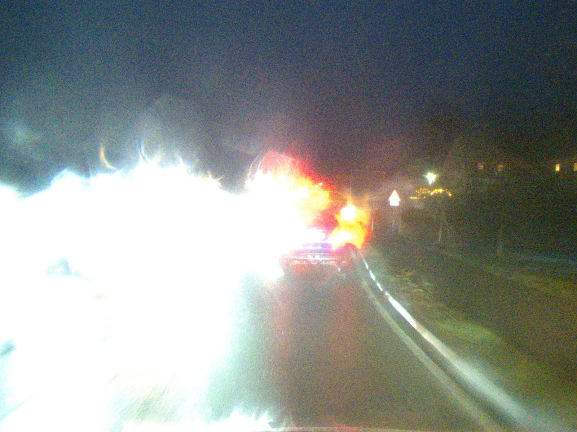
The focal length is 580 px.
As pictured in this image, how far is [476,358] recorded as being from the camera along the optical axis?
19.1 ft

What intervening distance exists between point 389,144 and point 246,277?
98.3 feet

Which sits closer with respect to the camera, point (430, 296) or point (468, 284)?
point (430, 296)

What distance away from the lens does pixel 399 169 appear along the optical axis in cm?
4216

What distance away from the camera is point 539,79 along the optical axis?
1125cm

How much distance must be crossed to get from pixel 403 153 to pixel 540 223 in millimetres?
10374

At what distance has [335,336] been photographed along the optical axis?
7308 millimetres

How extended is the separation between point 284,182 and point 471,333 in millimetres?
7624

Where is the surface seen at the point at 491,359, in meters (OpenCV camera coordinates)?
(2.00, 1.35, 5.73)

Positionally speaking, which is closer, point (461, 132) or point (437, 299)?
point (437, 299)

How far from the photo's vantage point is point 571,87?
11.3 meters

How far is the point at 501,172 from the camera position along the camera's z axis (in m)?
23.7

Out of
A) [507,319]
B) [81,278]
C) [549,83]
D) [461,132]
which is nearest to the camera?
[507,319]

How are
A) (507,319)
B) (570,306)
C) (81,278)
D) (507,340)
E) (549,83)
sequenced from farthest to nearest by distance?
(81,278) > (549,83) > (570,306) > (507,319) > (507,340)

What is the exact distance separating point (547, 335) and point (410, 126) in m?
36.0

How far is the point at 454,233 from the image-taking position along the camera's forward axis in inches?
1997

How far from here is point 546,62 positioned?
1163 cm

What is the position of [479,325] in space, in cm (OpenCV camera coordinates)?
(239, 130, 726)

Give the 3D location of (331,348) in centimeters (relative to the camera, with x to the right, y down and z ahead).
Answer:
(51, 148, 681)

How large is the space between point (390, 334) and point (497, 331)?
52.4 inches

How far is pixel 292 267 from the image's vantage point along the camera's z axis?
546 inches

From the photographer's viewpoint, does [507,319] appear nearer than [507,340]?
No

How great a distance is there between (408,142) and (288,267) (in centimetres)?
3001
